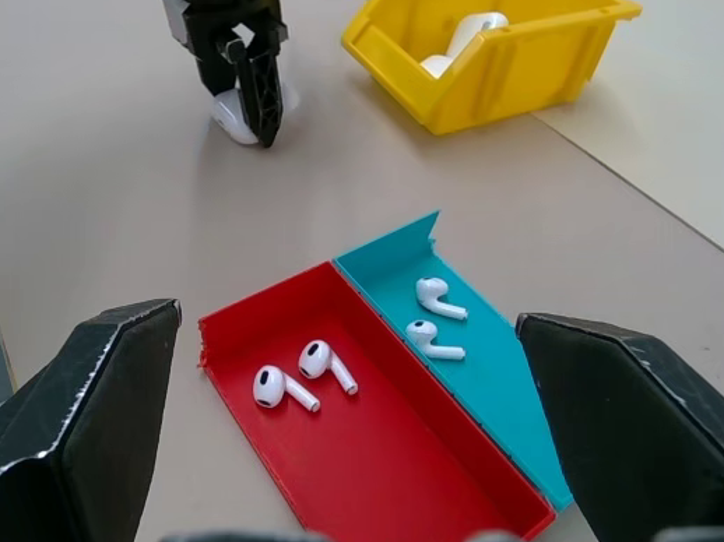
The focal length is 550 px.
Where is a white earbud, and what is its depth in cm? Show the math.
Location: (270, 383)
Opposite edges: (253, 385), (306, 390)
Size in pixels = √((306 − 253)² + (390 − 385)²) = 53 px
Actual size ≈ 2.4 cm
Distance from the camera = focal length × actual size / size in pixels = 550 × 2.4 / 53 = 24.9 cm
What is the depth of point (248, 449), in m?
0.239
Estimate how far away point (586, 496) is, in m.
0.081
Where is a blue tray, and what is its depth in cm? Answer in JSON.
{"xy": [389, 288], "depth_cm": 29.8}
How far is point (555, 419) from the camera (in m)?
0.090
